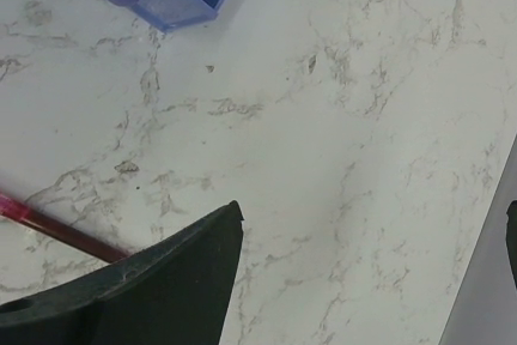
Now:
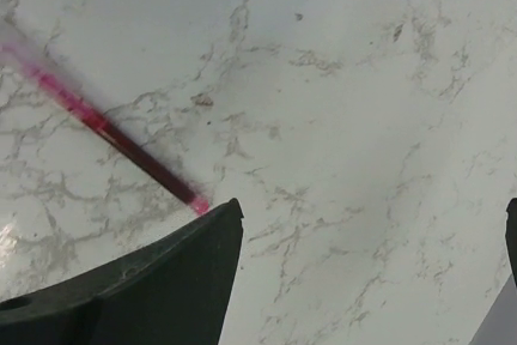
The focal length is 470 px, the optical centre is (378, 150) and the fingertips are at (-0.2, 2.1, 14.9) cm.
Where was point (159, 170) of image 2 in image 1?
[95, 245]
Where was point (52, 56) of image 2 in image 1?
out of view
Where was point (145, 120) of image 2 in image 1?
[70, 199]
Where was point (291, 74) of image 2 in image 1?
[212, 125]
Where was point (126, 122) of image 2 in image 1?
[51, 205]
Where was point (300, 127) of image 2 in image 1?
[232, 173]
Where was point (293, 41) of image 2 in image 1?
[209, 92]
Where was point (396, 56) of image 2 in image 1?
[315, 86]
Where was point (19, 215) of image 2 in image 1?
out of view
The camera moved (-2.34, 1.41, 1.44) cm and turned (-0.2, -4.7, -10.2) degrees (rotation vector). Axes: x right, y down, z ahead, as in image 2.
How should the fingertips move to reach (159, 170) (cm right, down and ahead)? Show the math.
In image 1: (95, 245)
Lens distortion: small, but there's too little parallax to triangulate reliably
Depth ≈ 26.6 cm
Right of the camera = (x - centre x) · depth / focal length = (159 - 378) · 26.6 / 470 = -12.4 cm
Down from the camera = (y - centre y) · depth / focal length = (170 - 150) · 26.6 / 470 = 1.1 cm
Offset = (right, down, depth) - fingertips = (-12.4, 1.1, 26.6) - (-0.2, 2.1, 14.9) = (-12.2, -1.0, 11.7) cm
Between the fingers? no
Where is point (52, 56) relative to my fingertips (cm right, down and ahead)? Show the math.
In image 1: out of view, so can't triangulate
Depth ≈ 23.4 cm
Right of the camera ≈ -16.5 cm
Down from the camera ≈ -4.7 cm
Offset = (right, down, depth) - fingertips = (-16.5, -4.7, 23.4) - (-0.2, 2.1, 14.9) = (-16.3, -6.8, 8.5) cm
Between the fingers? no
